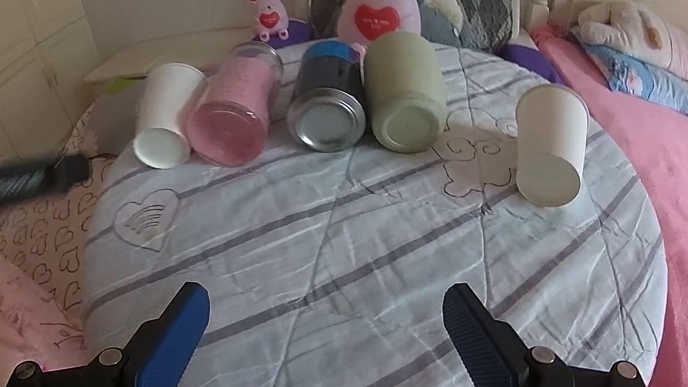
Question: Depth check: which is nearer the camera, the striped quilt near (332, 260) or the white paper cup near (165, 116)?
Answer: The striped quilt

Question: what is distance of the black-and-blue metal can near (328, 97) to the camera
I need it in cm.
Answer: About 24.6 centimeters

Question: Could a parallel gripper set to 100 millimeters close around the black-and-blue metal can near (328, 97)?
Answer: Yes

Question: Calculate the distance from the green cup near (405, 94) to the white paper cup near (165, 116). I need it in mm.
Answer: About 195 millimeters

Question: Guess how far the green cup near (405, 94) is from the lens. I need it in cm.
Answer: About 24.0 centimeters

